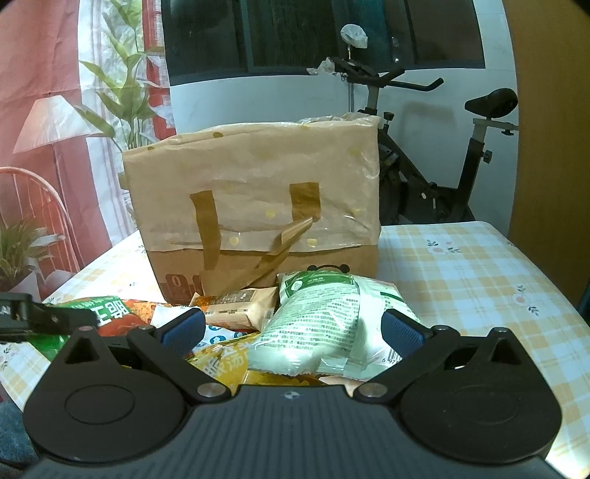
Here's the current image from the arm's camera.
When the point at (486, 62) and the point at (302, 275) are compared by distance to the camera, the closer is the point at (302, 275).
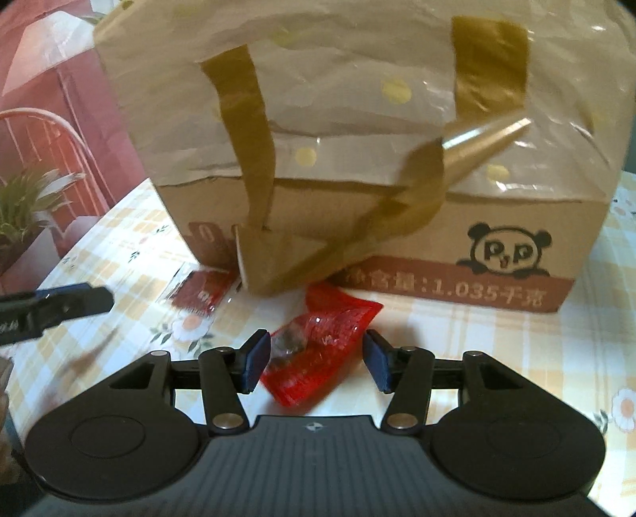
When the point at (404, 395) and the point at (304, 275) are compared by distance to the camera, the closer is the point at (404, 395).
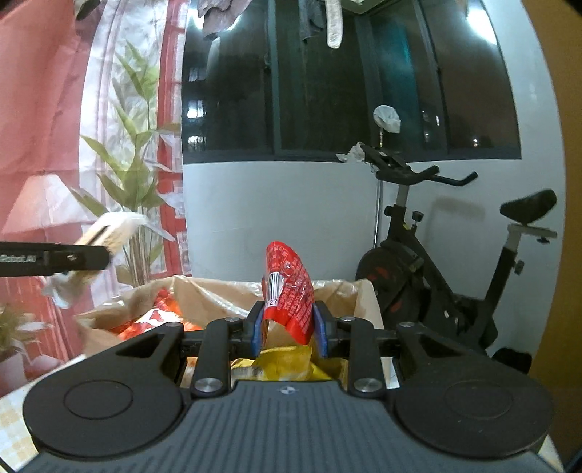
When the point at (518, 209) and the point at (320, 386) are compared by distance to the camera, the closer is the point at (320, 386).
